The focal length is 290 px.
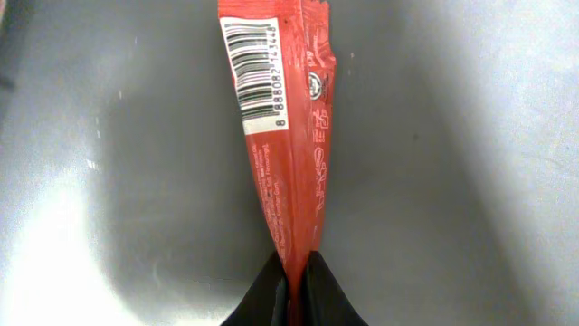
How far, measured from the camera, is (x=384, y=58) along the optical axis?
0.314 ft

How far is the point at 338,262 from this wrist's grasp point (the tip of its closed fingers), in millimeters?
18

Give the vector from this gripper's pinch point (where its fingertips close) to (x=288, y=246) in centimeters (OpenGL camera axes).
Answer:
(0.0, 1.1, 1.6)

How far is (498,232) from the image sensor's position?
0.107 m

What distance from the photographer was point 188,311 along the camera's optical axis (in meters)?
0.093

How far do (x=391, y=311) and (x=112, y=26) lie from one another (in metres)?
0.128

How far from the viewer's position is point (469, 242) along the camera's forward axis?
0.348 ft

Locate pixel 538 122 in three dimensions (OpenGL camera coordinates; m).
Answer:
(0.090, 0.015, -0.105)

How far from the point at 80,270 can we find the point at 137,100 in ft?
0.179

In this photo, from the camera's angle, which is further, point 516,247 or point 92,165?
point 516,247

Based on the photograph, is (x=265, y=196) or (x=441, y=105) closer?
(x=265, y=196)

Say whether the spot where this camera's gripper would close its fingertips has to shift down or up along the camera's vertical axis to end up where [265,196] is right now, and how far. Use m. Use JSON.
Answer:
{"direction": "up", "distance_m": 0.025}

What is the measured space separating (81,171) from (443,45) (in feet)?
0.400

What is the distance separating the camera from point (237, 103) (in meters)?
0.088

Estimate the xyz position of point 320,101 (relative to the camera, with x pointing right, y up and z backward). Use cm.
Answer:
(0.8, 1.7, -8.1)

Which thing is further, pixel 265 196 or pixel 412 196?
pixel 412 196

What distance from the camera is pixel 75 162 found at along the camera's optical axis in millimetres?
86

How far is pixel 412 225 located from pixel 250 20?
8.4 centimetres

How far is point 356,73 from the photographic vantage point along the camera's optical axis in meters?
0.095

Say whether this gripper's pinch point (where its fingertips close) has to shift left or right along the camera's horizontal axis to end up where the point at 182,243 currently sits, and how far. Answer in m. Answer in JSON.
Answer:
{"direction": "left", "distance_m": 0.033}

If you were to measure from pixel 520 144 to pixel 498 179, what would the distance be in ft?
0.049

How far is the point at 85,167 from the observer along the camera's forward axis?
3.41 inches

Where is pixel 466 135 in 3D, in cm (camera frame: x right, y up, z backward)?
(6.1, 1.0, -10.2)

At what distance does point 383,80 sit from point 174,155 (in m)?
0.071

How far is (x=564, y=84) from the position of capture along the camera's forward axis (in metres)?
0.105
